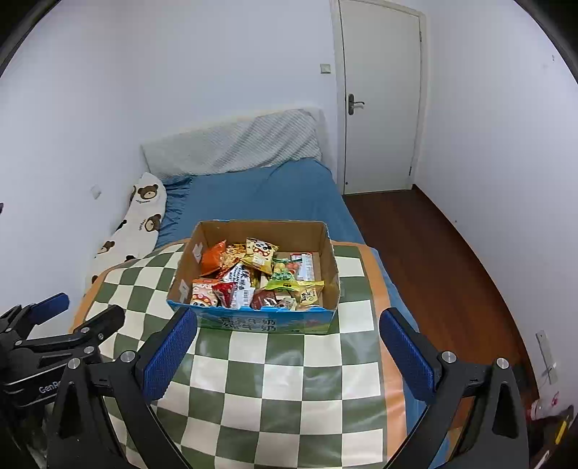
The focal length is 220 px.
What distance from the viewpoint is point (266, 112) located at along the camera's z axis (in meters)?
1.484

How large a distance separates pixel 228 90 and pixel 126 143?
0.874 metres

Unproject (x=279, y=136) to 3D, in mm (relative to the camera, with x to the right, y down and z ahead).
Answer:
(-58, -849, 1584)

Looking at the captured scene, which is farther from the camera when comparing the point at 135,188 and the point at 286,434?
the point at 135,188

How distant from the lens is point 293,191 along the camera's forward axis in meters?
1.384

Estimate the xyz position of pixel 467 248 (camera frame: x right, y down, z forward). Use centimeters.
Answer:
(159.2, 2.3, 149.5)

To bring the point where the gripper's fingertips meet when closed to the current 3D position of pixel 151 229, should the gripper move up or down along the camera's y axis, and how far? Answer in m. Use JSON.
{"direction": "up", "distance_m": 0.139}

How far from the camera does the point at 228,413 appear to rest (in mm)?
333

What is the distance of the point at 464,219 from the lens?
1.434m

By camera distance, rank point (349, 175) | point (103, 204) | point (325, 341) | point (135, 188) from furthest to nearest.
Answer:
point (349, 175)
point (135, 188)
point (103, 204)
point (325, 341)

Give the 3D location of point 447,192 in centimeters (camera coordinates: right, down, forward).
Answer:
(144.5, -47.8, 159.5)

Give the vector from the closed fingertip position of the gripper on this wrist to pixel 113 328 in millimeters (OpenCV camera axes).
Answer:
(-123, 22, -15)

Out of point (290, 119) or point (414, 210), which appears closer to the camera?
point (290, 119)

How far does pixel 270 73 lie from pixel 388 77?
970 mm

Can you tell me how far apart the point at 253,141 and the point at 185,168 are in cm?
60.5

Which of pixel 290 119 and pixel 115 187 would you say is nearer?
pixel 115 187

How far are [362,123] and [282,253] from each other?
1.614 metres

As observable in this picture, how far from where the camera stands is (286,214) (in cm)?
122.7

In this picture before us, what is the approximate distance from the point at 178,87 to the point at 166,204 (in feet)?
3.010

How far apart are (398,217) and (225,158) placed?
1574 millimetres

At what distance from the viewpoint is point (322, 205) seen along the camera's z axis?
1257 mm

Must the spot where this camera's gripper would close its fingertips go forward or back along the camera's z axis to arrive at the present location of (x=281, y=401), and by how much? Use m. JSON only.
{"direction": "forward", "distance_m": 0.220}

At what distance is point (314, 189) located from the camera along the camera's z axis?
1388 mm

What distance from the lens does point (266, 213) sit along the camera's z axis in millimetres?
1244

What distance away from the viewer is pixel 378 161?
6.199 ft

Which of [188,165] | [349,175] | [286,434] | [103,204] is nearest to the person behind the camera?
[286,434]

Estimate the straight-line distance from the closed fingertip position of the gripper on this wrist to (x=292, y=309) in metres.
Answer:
0.313
